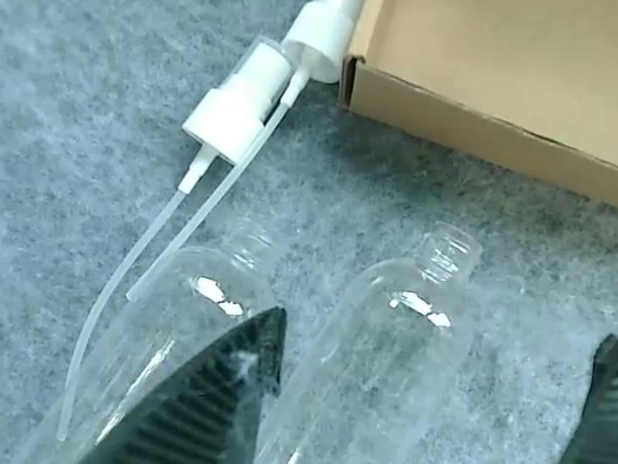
which one is more distant the cardboard box @ (511, 143) or the table @ (54, 86)

table

which one is more distant the spot at (136, 445) or the spot at (259, 459)

spot at (259, 459)

What's the distance to the spot at (496, 256) from the camera position (cm)? A rough figure will do. Number only.

18

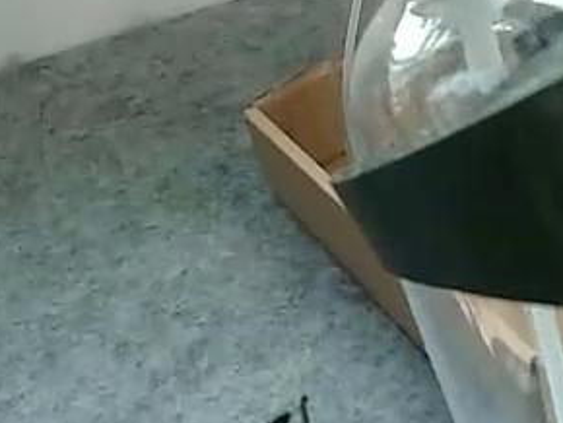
which one is more distant the spot at (94, 70) or the spot at (125, 420)

spot at (94, 70)

which one is more distant the spot at (4, 119) or the spot at (350, 274)

spot at (4, 119)

What's the distance to the spot at (148, 16) from the camera position (cm)? A rough figure will do. Number only.

45

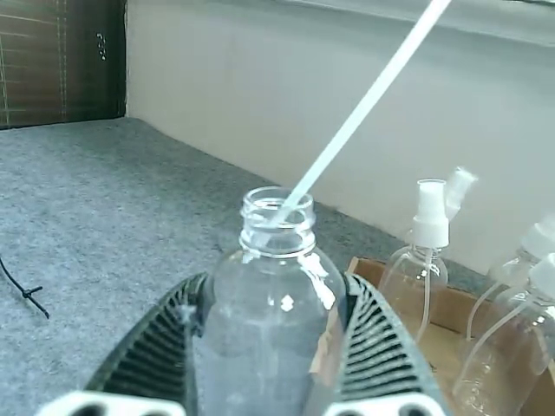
which one is more distant the spot at (14, 393) or the spot at (107, 94)

spot at (107, 94)

which one is more distant the spot at (502, 29) or the spot at (441, 84)

spot at (441, 84)

What's the distance to the spot at (305, 86) from the camera position (cm)? A rough figure will do. Number only.

51

